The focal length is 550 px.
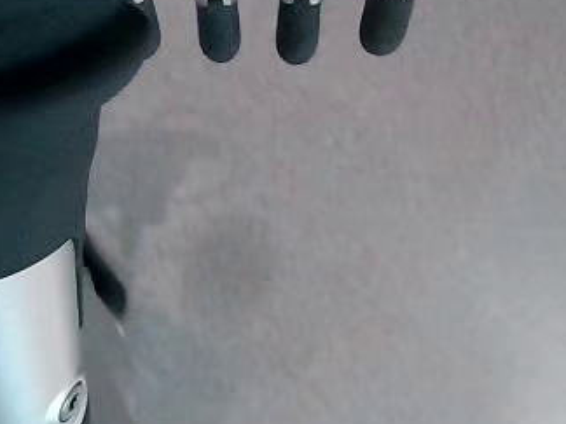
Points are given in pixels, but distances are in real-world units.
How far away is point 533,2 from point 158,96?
421 millimetres

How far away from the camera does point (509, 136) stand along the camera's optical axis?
0.59 m

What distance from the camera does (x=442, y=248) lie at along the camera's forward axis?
0.57 m

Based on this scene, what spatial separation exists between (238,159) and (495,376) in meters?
0.33

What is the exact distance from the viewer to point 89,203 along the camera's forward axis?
0.49 meters

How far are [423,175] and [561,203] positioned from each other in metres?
0.16

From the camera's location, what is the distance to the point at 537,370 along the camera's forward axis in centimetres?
59.3

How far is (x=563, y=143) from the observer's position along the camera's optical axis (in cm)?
61.0

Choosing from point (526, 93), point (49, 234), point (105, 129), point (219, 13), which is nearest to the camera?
point (49, 234)

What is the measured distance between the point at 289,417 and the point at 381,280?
156 mm

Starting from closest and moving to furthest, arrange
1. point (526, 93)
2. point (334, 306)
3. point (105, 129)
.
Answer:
point (105, 129) < point (334, 306) < point (526, 93)

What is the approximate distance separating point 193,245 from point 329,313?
14.7 centimetres

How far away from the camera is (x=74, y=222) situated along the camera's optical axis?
0.279 ft

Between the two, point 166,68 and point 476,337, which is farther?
point 476,337

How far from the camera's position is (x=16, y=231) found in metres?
0.07

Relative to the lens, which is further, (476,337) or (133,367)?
(476,337)

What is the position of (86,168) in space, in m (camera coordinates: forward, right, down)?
(0.080, -0.029, -0.007)

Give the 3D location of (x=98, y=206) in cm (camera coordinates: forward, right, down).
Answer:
(49.6, -16.9, -0.5)

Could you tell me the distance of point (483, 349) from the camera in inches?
22.83

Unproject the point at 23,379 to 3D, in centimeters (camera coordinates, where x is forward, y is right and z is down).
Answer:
(9.5, -4.5, 2.9)

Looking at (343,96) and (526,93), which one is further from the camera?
(526,93)

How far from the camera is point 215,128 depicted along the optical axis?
0.52 m

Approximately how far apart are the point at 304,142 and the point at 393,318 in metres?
0.19
